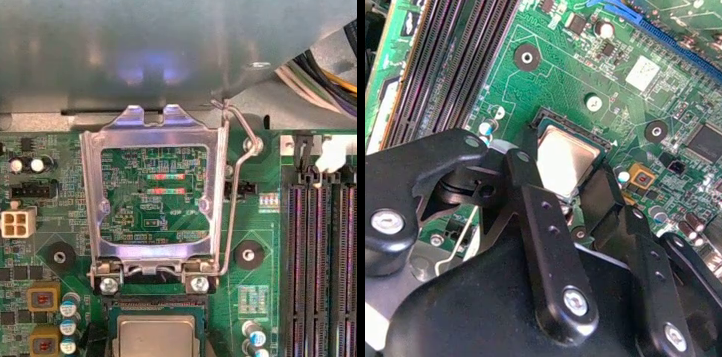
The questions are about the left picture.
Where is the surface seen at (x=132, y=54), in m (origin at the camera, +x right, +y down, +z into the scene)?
(-0.009, -0.024, 0.078)

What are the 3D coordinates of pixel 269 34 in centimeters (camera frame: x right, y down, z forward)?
(1.5, -2.4, 6.8)

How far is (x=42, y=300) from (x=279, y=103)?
0.125 m

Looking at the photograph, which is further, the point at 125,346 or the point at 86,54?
the point at 125,346

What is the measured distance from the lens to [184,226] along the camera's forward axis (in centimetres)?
15.9

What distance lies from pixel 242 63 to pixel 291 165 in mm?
82

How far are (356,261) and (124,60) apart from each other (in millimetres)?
126

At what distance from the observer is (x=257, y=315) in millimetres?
164

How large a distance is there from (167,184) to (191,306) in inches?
1.89

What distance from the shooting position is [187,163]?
0.158m

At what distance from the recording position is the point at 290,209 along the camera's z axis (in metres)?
0.160

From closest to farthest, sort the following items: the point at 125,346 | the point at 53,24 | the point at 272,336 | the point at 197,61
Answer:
1. the point at 53,24
2. the point at 197,61
3. the point at 125,346
4. the point at 272,336

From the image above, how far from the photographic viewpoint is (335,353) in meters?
0.163

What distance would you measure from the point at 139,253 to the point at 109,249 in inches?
0.47

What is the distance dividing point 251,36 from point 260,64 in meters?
0.022

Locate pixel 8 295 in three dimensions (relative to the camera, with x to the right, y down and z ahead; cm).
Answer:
(-6.9, 4.7, 15.2)

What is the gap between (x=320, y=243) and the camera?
0.527 ft

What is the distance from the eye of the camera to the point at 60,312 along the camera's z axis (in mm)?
151

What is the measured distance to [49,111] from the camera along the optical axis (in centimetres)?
15.6

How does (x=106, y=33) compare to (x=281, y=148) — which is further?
(x=281, y=148)

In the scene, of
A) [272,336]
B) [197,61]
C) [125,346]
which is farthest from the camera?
[272,336]

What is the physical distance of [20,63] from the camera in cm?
8.1

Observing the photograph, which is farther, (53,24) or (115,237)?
(115,237)
